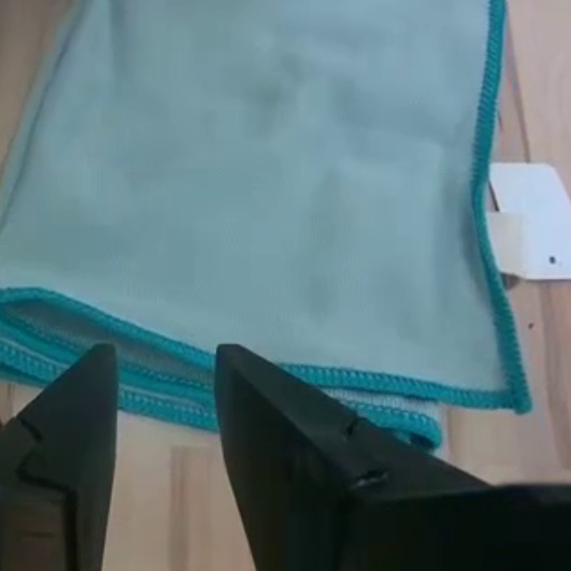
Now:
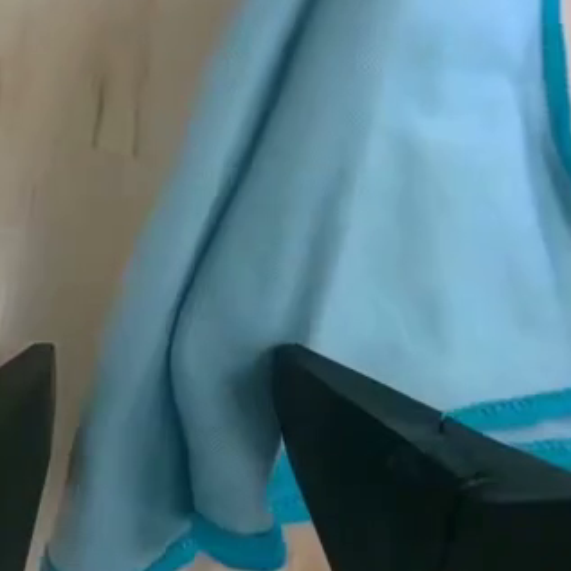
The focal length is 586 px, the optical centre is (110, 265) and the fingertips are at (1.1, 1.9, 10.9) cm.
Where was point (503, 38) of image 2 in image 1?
[436, 111]
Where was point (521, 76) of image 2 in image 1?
[446, 141]
